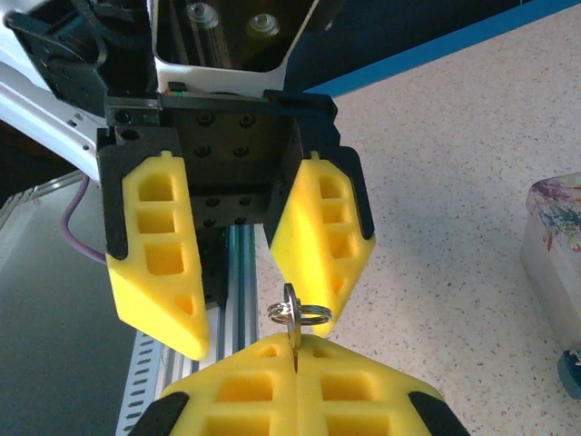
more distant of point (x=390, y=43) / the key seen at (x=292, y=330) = point (x=390, y=43)
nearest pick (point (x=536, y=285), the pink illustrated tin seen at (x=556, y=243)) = pink illustrated tin seen at (x=556, y=243)
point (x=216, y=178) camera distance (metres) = 0.16
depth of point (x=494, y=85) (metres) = 0.48
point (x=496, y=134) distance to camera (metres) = 0.42
